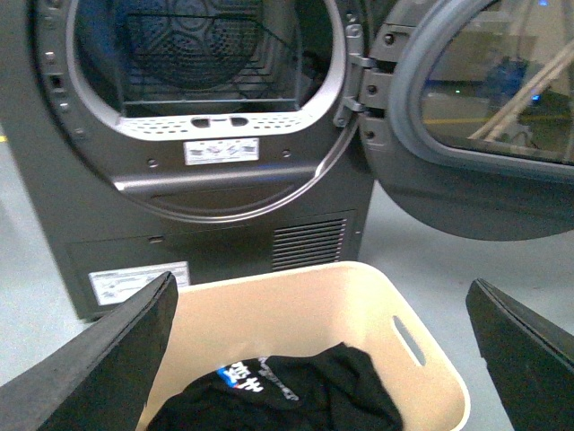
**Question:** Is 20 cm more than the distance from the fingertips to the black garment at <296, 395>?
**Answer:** No

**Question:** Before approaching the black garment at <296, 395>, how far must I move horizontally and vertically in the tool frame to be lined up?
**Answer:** Right by 0.3 cm; down by 35.5 cm

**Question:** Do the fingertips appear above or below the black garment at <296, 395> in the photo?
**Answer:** Above

